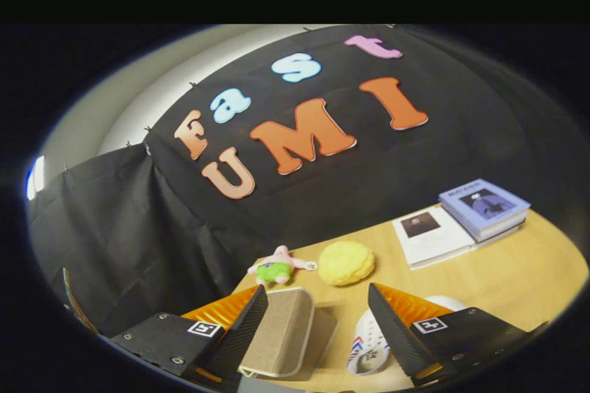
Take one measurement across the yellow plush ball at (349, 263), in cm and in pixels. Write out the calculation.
Physical size: about 14.3 cm
Edges: (317, 263), (374, 263)
Size in the image = 374 - 317 = 57 px
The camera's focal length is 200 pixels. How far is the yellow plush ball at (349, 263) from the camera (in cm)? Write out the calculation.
Distance from the camera = focal length * physical size / size in the image = 200 * 14.3 / 57 = 50.2 cm
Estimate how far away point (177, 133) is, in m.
0.804
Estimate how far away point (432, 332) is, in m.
0.064
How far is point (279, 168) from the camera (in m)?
0.823
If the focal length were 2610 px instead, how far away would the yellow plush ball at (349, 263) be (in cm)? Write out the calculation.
Distance from the camera = focal length * physical size / size in the image = 2610 * 14.3 / 57 = 654.8 cm
